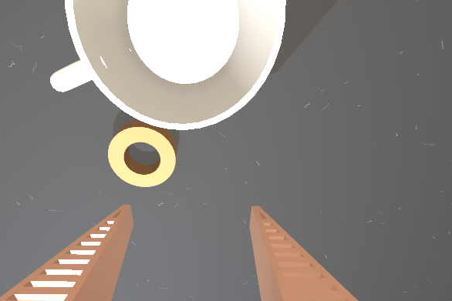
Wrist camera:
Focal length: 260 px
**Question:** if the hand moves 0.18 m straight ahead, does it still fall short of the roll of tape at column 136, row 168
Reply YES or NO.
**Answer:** NO.

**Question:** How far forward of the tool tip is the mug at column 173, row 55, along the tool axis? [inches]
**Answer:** Approximately 3.5 in.

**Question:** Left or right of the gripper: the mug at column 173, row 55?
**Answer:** Left.

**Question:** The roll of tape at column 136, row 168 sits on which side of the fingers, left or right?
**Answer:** Left.

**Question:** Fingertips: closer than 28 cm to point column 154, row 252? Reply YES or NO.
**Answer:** YES.

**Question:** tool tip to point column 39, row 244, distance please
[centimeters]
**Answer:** Approximately 23.1 cm.

